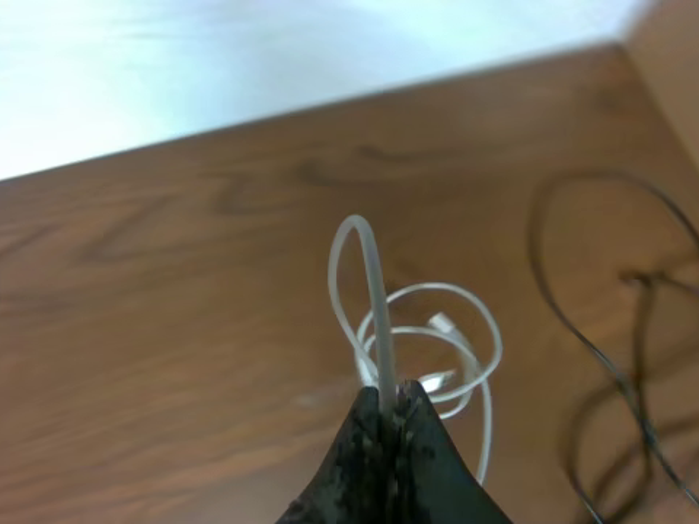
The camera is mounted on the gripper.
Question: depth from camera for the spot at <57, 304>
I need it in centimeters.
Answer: About 46.7 cm.

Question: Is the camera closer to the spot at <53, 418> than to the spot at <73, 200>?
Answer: Yes

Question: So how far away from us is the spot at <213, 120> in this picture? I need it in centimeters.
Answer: It's 52.2 cm away.

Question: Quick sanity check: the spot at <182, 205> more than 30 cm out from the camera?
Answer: Yes

